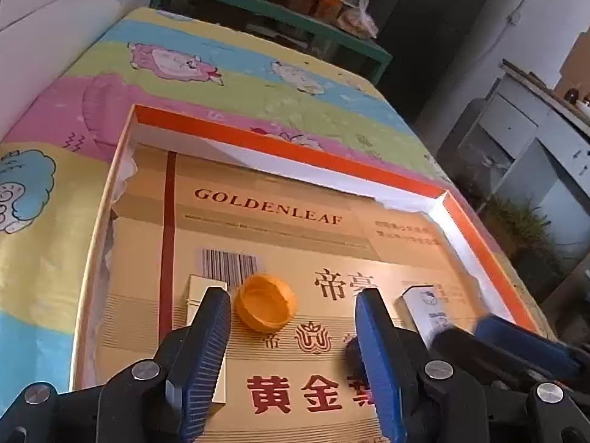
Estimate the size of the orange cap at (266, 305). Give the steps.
Real size ≈ 3.0 cm
Opposite edges: (243, 282), (285, 324)
Size in the image = sqrt((285 - 243)^2 + (324 - 282)^2) = 59 px
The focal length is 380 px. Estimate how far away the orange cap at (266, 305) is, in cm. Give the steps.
Depth = focal length * real size / size in the image = 380 * 3.0 / 59 = 19.3 cm
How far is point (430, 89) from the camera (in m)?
2.381
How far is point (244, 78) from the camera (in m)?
0.464
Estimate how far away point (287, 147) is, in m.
0.293
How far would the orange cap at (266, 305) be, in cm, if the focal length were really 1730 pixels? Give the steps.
Depth = focal length * real size / size in the image = 1730 * 3.0 / 59 = 88.0 cm
